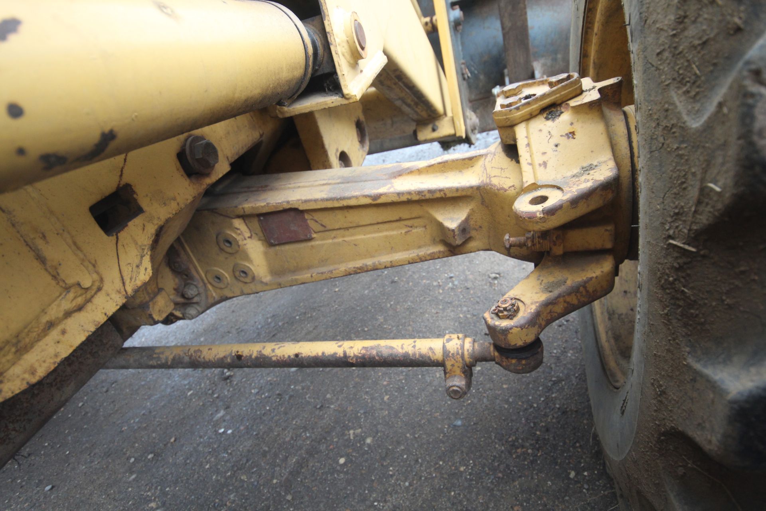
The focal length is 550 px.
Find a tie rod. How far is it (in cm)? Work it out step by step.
Location: (339, 355)
Edges: (113, 359), (541, 359)
Apparent size = 541 - 113 = 428 px
Physical size ~ 72.2 cm
Depth = focal length * physical size / apparent size = 550 * 72.2 / 428 = 92.8 cm
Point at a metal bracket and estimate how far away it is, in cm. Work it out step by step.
Location: (551, 295)
Edges: (490, 336), (611, 255)
Apparent size = sqrt((611 - 490)**2 + (336 - 255)**2) = 146 px
Physical size ~ 20.7 cm
Depth = focal length * physical size / apparent size = 550 * 20.7 / 146 = 78.0 cm
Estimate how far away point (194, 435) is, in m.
1.378
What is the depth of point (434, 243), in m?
0.959
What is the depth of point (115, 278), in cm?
76.1
